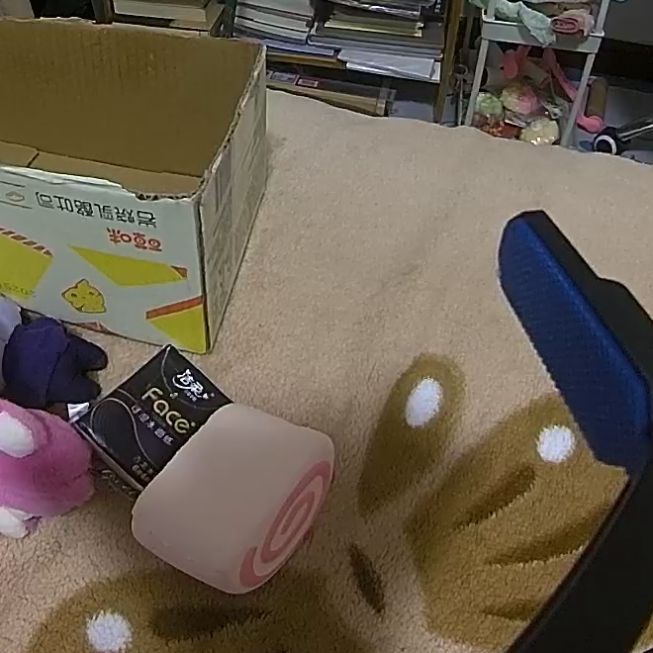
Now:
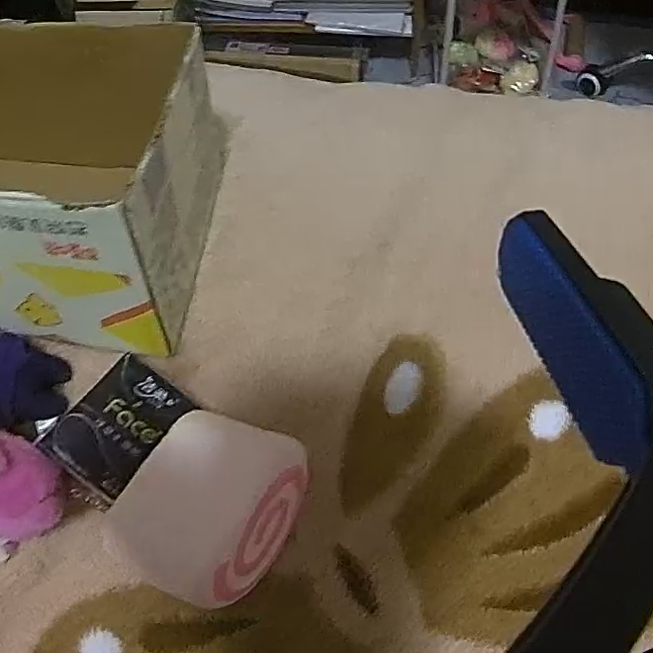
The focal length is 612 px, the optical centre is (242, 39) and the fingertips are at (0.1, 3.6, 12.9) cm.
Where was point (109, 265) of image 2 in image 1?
[169, 257]
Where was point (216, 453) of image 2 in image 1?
[255, 440]
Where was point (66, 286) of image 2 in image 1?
[120, 274]
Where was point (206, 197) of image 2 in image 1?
[252, 207]
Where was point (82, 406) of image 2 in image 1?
[120, 392]
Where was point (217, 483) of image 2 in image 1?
[254, 468]
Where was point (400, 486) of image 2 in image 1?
[414, 493]
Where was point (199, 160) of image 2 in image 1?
[252, 171]
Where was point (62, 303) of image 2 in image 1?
[111, 291]
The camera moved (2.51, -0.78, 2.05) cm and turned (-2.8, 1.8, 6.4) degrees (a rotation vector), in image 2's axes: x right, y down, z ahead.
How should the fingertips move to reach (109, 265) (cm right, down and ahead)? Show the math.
Same point in image 1: (169, 257)
Lens distortion: too large to triangulate
Depth ≈ 24.2 cm
Right of the camera ≈ -5.6 cm
Down from the camera ≈ 9.6 cm
From the fingertips = (right, down, depth) - fingertips = (-5.6, 9.6, 24.2) - (0.1, 3.6, 12.9) = (-5.7, 6.0, 11.3) cm
If I closed now, would that point be between the fingertips? no
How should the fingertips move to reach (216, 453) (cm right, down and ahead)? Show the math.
Same point in image 1: (255, 440)
Lens distortion: too large to triangulate
Depth ≈ 20.0 cm
Right of the camera ≈ -1.0 cm
Down from the camera ≈ 16.2 cm
From the fingertips = (right, down, depth) - fingertips = (-1.0, 16.2, 20.0) - (0.1, 3.6, 12.9) = (-1.1, 12.6, 7.1) cm
If I closed now, would that point be between the fingertips? no
